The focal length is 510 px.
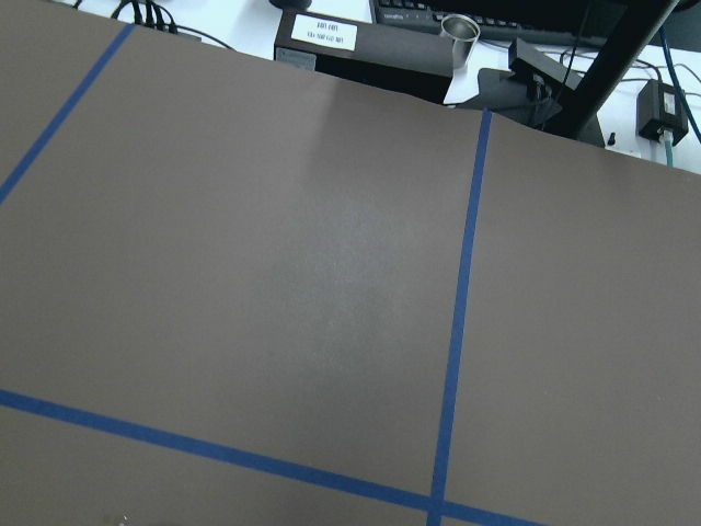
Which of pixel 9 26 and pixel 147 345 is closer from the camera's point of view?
pixel 147 345

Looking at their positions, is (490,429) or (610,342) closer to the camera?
(490,429)

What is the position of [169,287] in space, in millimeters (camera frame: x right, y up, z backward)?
(-144, -21, -402)

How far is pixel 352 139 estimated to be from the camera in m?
0.51

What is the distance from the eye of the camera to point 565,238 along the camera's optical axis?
0.48 meters

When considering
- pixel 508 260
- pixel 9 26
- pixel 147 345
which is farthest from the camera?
pixel 9 26

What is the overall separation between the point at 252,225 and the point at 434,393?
8.18 inches

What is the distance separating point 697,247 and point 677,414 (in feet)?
0.60

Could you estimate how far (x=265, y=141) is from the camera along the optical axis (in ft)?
1.60

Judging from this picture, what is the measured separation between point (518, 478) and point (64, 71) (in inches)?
21.50

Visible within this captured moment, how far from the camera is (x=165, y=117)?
1.590 feet

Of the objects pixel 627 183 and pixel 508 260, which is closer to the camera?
pixel 508 260

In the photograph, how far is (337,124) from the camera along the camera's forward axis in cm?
51.2

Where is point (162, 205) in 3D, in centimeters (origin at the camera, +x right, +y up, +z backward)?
(-16.3, 4.8, -43.8)

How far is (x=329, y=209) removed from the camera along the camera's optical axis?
46.0 cm

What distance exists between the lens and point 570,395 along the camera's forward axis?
0.41m

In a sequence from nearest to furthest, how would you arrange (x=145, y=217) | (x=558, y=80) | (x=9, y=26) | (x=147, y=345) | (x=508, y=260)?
(x=147, y=345), (x=145, y=217), (x=508, y=260), (x=9, y=26), (x=558, y=80)

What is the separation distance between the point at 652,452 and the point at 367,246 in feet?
0.92

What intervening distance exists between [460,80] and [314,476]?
584 millimetres

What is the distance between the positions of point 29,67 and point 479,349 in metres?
0.50

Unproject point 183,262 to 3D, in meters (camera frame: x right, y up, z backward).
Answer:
(-0.137, -0.001, -0.414)

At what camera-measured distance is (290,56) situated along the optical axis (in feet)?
2.03

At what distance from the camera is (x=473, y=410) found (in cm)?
39.1
